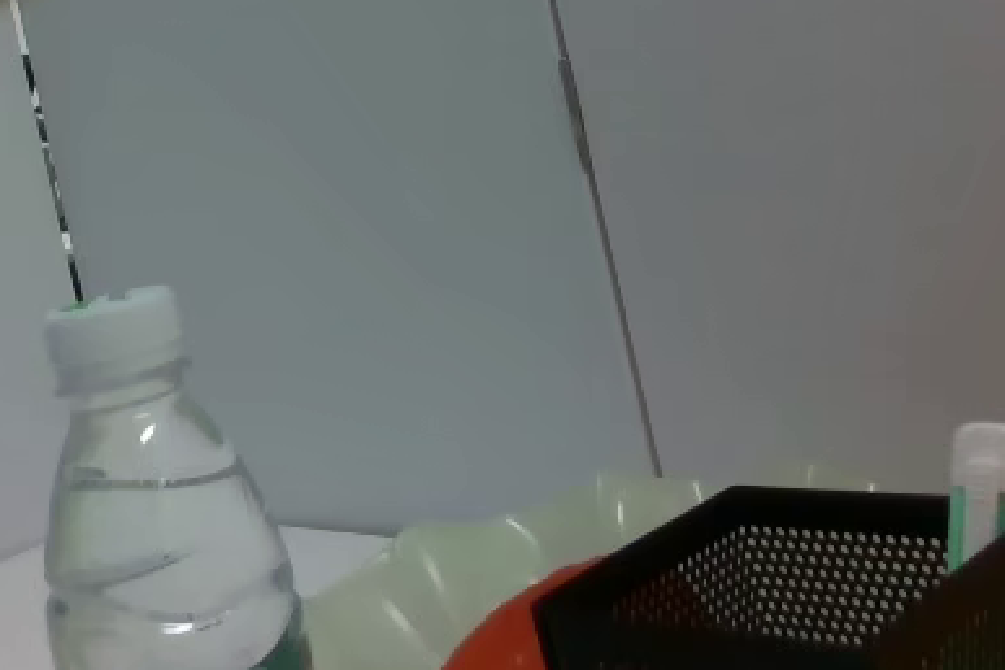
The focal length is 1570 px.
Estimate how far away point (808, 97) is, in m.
0.565
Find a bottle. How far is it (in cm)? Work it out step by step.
Location: (162, 583)
Endpoints: (45, 548), (264, 504)
Size in pixels = sqrt((264 - 45)**2 + (548 - 504)**2) = 223 px
Real size ~ 5.2 cm
Depth = focal length * real size / size in pixels = 1570 * 5.2 / 223 = 36.6 cm
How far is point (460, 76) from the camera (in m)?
0.688
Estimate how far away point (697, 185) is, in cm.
60.7
